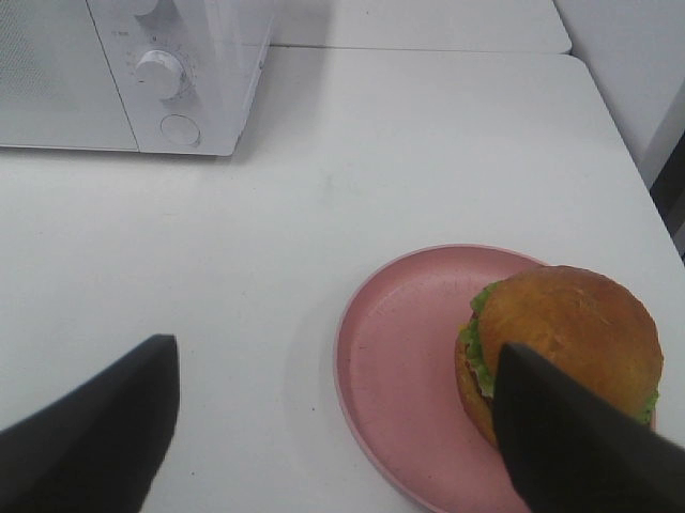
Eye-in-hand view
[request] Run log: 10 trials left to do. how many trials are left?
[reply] There are 10 trials left.
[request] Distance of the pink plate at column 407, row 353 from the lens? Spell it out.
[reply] thirty-eight centimetres
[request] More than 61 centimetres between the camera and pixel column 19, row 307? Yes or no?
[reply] no
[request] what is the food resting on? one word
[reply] Plate
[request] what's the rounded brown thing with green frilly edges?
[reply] It's a burger with lettuce.
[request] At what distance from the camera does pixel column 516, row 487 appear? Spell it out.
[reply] eleven centimetres
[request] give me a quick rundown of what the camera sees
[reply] A burger sits on the right side of a pink plate on a white surface. A light grey appliance with round knobs is at the top left. Two dark, blurry gripper fingers show at the bottom of the view.
